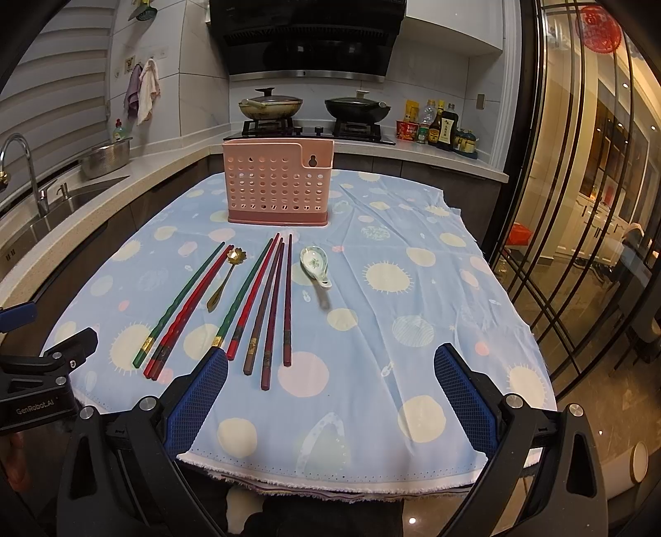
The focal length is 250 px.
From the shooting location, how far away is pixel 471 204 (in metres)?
1.032

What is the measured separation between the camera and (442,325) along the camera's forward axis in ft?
0.917

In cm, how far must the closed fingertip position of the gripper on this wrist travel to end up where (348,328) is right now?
14.2

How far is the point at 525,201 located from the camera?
2.967 ft

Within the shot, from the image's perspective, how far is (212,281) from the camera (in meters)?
0.309

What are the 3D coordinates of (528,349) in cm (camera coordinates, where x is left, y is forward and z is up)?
(-25.3, 25.0, -9.3)

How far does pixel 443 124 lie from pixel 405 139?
234 mm

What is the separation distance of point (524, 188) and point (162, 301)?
4.281 feet

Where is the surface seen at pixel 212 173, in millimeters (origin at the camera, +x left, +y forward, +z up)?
(511, 949, 448)

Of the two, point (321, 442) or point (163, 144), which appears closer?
point (321, 442)

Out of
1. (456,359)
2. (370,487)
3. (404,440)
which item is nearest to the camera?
(456,359)

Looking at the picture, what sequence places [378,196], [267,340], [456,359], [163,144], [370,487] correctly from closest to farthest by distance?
[456,359]
[370,487]
[267,340]
[378,196]
[163,144]

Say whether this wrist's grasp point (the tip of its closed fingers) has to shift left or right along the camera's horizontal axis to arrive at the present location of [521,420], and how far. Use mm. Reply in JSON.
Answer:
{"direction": "right", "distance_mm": 57}

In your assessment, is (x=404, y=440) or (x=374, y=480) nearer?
(x=374, y=480)

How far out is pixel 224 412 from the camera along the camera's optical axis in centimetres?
18.2

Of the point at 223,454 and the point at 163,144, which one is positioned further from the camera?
the point at 163,144

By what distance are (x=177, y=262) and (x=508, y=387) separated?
46.5 centimetres

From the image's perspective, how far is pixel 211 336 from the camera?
0.243m

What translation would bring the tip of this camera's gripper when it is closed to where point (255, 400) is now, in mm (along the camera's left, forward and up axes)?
(66, 66, -68)

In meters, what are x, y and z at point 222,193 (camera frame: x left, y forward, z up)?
(0.265, 0.554, 0.204)

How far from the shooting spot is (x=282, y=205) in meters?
0.422

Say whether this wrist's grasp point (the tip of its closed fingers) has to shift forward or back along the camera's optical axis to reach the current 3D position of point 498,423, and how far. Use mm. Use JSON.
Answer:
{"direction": "back", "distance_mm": 71}

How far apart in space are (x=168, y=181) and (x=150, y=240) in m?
0.417

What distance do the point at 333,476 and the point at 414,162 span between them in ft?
3.445

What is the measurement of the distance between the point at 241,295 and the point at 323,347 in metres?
0.118

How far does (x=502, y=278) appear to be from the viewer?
1144 millimetres

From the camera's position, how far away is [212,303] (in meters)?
0.276
